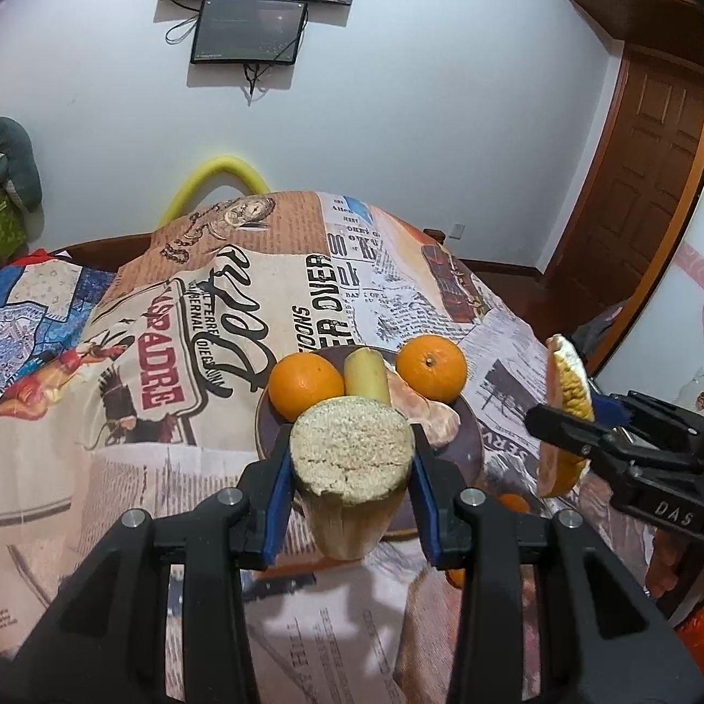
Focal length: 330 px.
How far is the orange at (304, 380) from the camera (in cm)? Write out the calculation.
Actual size ≈ 5.7 cm
Edges: (270, 399), (333, 365)
Size in pixels = √((333 - 270)² + (399 - 365)²) = 72 px
Distance = focal length × actual size / size in pixels = 330 × 5.7 / 72 = 26.1 cm
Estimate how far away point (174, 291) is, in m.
0.40
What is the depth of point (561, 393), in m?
0.14
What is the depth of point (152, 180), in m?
1.06
